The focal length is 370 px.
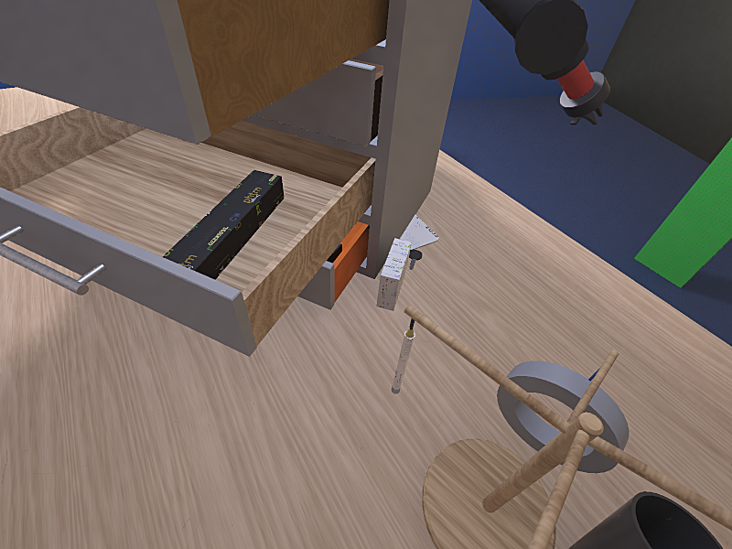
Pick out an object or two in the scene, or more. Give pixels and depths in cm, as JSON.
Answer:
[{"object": "pen", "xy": [403, 360], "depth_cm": 34.7}, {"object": "box", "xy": [229, 225], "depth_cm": 43.3}]

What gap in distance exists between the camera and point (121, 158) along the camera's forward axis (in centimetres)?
59.2

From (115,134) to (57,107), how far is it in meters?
0.591

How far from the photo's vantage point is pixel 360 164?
53.2 centimetres

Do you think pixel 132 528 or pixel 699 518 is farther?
pixel 699 518

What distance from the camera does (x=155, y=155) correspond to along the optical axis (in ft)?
1.988

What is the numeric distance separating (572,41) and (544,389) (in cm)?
57.9

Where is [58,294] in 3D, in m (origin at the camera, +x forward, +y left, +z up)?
(0.554, 0.467, -0.030)

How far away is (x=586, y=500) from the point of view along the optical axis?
40.3cm

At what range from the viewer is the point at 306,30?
0.876ft

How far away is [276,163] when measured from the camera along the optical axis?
1.967 ft

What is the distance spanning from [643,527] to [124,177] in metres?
0.750

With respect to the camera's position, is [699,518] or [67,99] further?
[699,518]

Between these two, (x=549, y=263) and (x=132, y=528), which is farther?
(x=549, y=263)

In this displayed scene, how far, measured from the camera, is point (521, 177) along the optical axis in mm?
2390

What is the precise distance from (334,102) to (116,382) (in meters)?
0.440

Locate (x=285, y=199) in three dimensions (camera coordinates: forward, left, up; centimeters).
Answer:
(54.3, 11.9, 11.2)

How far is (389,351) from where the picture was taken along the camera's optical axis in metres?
0.520
